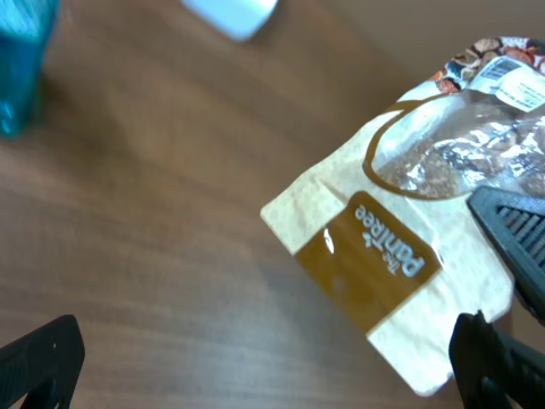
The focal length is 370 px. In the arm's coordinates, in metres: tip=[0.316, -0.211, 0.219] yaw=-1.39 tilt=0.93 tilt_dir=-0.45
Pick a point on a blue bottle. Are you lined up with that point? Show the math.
Blue bottle: at (7, 26)
Where the gripper would land if it went straight down: (71, 309)
Gap right in the picture ≈ -0.068 m
Gap up in the picture ≈ 0.120 m
Picture right, in the arm's axes = (cos(yaw), sin(yaw)) = (cos(-1.39), sin(-1.39)) = (0.180, -0.984)
Picture up, in the arm's axes = (-sin(yaw), cos(yaw)) = (0.984, 0.180)
Move = gap right × picture right + gap up × picture up = -0.068 × (0.180, -0.984) + 0.120 × (0.984, 0.180) = (0.106, 0.089) m
New position = tip + move = (0.316, -0.211) + (0.106, 0.089) = (0.422, -0.122) m
Distance to move = √(0.106² + 0.089²) = 0.138 m
Lined up (within 0.02 m)? 0.138 ≥ 0.02, so no
